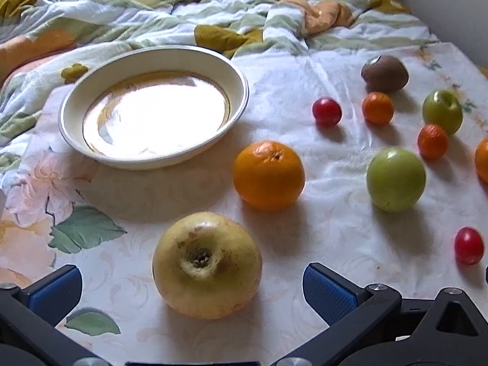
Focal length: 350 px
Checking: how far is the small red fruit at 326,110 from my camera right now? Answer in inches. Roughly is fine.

13

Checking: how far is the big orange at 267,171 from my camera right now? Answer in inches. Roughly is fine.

10

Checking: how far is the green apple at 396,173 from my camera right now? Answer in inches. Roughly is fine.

9

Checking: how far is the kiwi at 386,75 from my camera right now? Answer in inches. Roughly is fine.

14

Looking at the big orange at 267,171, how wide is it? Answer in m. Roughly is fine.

0.06

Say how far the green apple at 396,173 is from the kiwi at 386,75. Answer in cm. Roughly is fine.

18

